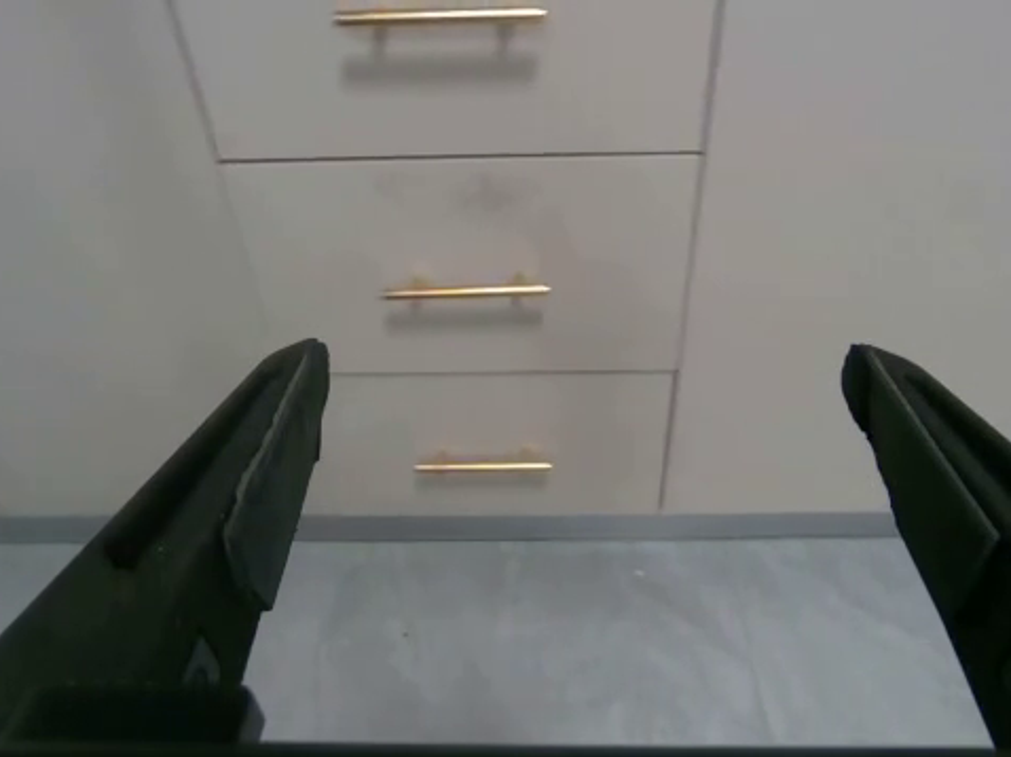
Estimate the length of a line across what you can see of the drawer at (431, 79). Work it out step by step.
Real size: about 38.4 cm
Edges: (199, 79), (705, 79)
Apparent size = 705 - 199 = 506 px
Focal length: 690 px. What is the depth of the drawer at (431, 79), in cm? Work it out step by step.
Distance from the camera = focal length * real size / apparent size = 690 * 38.4 / 506 = 52.4 cm
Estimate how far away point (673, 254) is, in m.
0.612
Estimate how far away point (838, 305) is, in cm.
64.0
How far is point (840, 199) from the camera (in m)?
0.573
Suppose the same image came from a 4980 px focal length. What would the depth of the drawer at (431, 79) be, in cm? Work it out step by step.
Distance from the camera = focal length * real size / apparent size = 4980 * 38.4 / 506 = 377.9 cm
